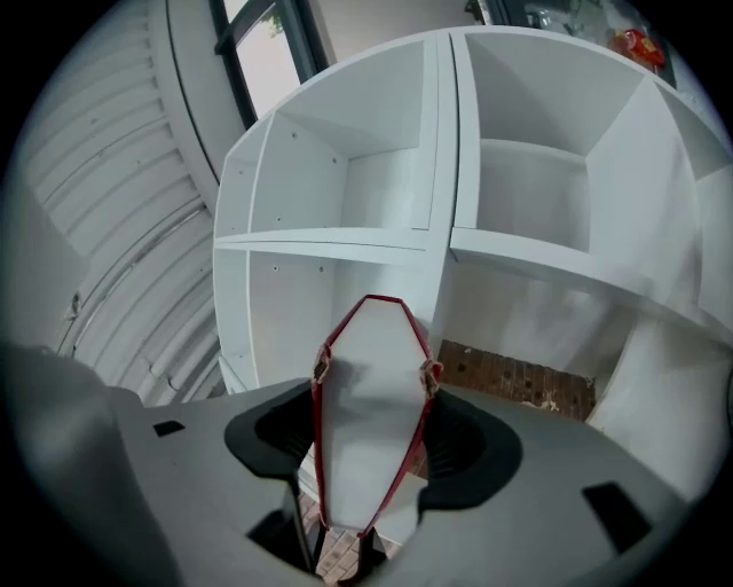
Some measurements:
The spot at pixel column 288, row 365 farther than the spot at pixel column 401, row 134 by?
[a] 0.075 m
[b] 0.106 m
[b]
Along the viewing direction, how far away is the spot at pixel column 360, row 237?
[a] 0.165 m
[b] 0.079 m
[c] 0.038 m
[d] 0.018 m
[a]
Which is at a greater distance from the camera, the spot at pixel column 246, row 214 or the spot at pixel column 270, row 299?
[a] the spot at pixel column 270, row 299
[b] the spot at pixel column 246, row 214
[b]
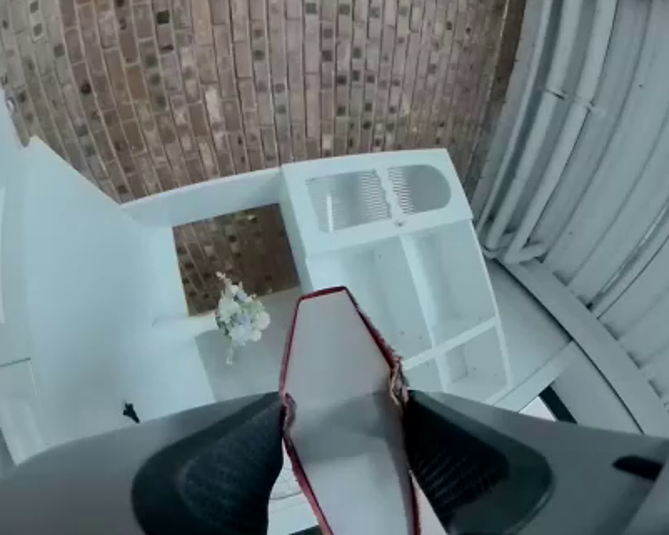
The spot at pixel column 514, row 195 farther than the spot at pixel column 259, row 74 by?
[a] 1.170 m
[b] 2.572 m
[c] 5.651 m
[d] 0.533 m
[d]
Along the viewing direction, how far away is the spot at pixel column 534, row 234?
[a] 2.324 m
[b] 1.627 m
[b]
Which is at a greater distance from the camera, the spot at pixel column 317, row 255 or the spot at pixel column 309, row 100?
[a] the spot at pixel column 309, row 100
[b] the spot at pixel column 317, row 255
[a]
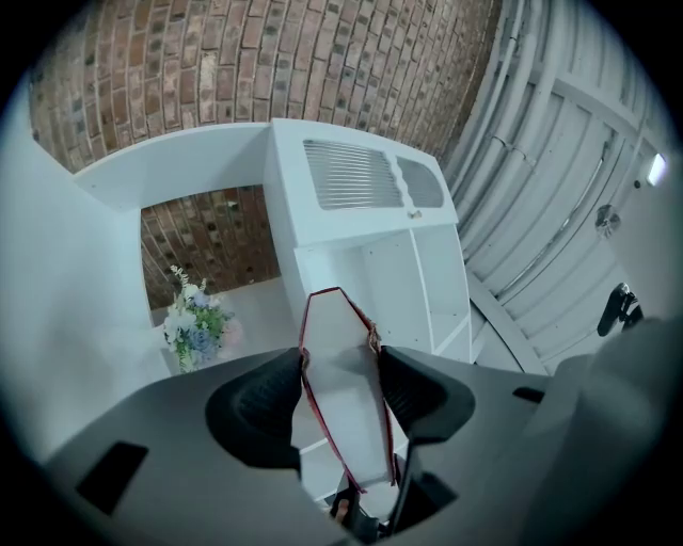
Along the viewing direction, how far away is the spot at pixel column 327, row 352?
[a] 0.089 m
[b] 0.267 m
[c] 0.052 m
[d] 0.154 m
[a]
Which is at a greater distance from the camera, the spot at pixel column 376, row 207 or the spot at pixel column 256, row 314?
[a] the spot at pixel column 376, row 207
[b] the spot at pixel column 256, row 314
[b]
